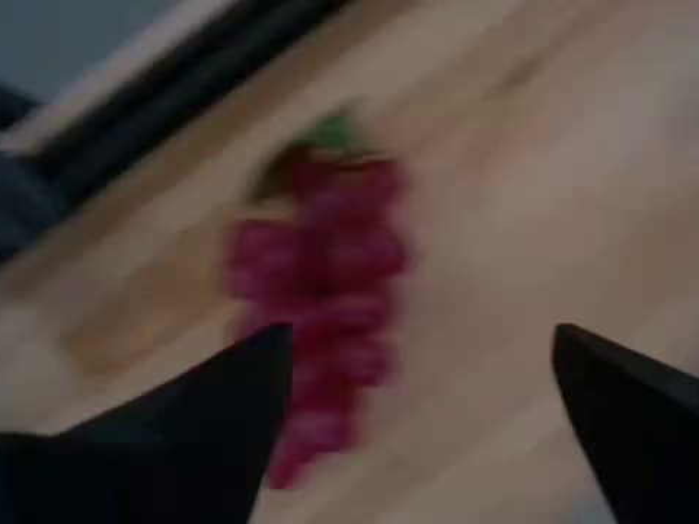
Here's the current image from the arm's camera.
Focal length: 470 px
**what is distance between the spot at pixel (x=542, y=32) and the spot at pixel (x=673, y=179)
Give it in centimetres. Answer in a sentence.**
The Euclidean distance from the spot at pixel (x=542, y=32) to the spot at pixel (x=673, y=179) measures 9 centimetres.

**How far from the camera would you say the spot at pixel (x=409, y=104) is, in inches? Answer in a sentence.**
The distance from the camera to the spot at pixel (x=409, y=104) is 8 inches.

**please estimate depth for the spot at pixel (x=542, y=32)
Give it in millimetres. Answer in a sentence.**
Seen from the camera, the spot at pixel (x=542, y=32) lies at a depth of 198 millimetres.

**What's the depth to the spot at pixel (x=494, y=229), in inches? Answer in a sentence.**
The camera sees the spot at pixel (x=494, y=229) at a depth of 8 inches.

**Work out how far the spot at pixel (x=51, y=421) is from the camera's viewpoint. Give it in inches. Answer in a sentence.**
The spot at pixel (x=51, y=421) has a depth from the camera of 8 inches.

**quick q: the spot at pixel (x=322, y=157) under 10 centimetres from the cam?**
No

